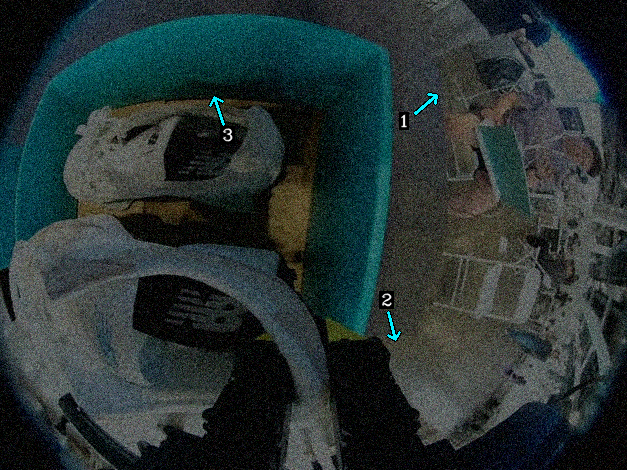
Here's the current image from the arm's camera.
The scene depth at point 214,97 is 7.3 inches.
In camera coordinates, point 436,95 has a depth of 11.2 inches.
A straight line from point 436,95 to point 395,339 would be 19.2 inches long.
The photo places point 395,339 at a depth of 13.1 inches.
